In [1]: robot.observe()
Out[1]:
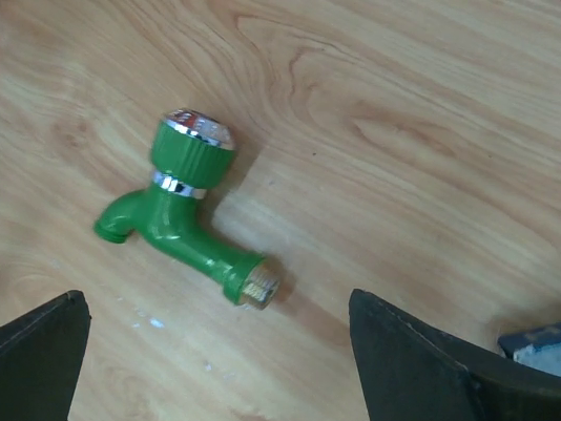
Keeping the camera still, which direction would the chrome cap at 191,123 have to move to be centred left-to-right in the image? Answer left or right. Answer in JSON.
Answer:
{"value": "right"}
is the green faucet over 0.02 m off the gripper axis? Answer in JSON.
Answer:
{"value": false}
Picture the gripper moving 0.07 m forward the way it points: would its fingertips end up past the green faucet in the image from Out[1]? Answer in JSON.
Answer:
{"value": false}
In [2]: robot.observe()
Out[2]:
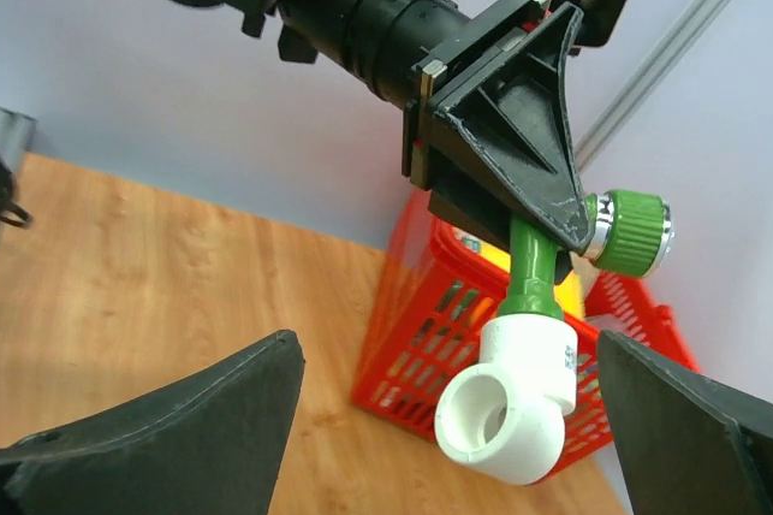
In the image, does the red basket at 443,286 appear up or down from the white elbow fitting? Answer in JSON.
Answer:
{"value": "up"}
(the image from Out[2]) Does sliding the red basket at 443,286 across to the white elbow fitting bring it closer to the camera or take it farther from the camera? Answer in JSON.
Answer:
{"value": "closer"}
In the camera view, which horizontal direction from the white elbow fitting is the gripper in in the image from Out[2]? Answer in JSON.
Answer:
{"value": "left"}
